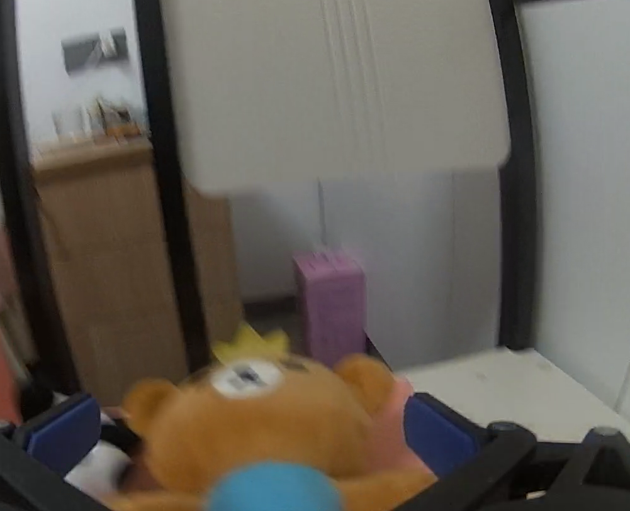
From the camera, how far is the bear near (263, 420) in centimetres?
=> 19.9 centimetres.
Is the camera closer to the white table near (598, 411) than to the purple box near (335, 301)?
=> Yes.
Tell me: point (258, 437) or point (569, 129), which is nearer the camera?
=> Point (258, 437).
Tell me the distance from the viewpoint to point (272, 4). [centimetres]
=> 33.5 centimetres.
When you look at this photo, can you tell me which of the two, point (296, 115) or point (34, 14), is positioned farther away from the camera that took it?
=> Point (34, 14).
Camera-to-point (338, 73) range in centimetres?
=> 35.9 centimetres.
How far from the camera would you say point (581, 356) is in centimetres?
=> 38.0 centimetres.
